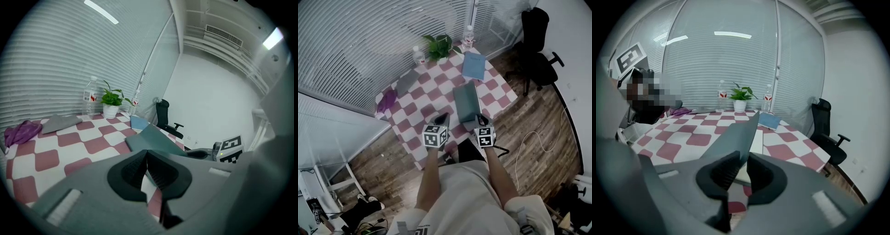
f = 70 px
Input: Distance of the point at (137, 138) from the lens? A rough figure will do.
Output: 33 centimetres.
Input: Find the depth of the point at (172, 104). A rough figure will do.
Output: 172 centimetres.
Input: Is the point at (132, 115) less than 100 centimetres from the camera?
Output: Yes.
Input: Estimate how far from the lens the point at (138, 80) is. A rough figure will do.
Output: 68 centimetres.
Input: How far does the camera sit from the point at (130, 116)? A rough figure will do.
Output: 58 centimetres.
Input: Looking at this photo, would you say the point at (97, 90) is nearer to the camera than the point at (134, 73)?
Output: Yes.
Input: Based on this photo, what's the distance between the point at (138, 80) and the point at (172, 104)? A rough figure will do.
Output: 129 centimetres.
